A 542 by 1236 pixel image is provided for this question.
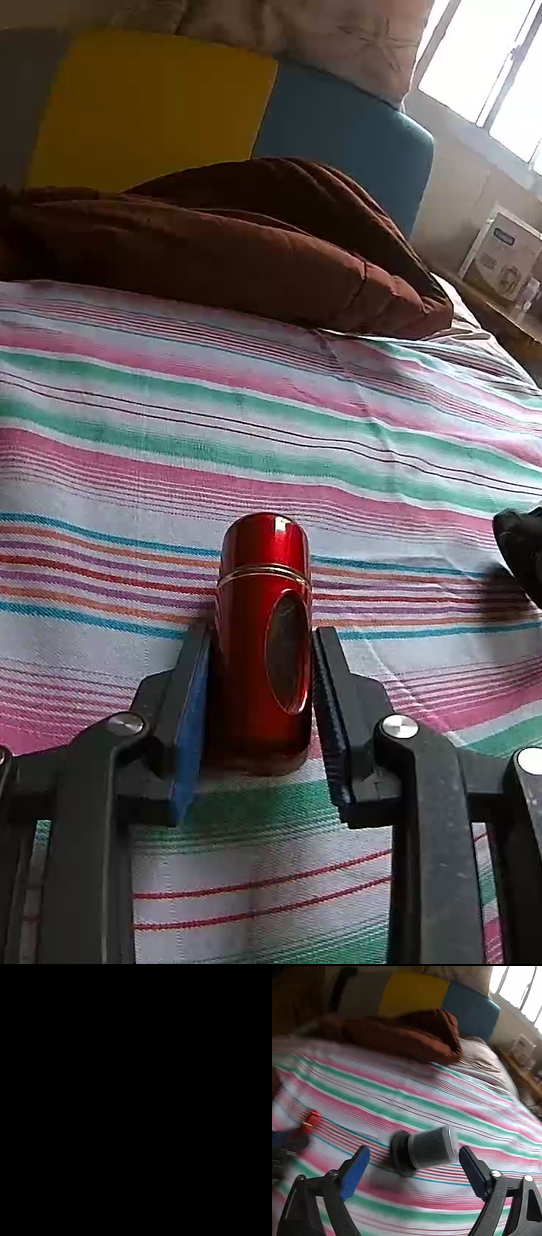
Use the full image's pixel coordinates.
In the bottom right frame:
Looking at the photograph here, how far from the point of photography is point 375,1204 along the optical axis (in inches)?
4.24

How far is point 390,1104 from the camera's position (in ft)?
0.691

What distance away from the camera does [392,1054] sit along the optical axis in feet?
1.008

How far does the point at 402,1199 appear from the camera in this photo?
0.390 feet

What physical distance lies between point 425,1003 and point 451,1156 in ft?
2.668

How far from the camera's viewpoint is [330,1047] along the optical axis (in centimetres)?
29.6

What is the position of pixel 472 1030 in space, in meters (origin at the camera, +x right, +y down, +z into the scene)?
(0.400, -0.454, 0.641)

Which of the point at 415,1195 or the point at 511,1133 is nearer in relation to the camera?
the point at 415,1195

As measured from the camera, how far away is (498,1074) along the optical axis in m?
0.379

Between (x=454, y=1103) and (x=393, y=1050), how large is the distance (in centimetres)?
19.2

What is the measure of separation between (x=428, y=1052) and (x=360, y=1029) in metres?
0.201

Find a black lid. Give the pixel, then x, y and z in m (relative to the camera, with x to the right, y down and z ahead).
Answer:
[399,1154], at (-0.009, 0.058, 0.130)

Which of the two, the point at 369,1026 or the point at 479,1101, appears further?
the point at 369,1026

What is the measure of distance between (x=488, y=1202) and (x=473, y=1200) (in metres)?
0.142

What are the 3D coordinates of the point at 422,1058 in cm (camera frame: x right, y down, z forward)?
(3.6, -10.3, 29.2)

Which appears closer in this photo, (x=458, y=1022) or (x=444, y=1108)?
(x=444, y=1108)

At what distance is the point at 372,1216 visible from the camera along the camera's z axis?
0.097 m

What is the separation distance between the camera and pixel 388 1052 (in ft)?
1.007
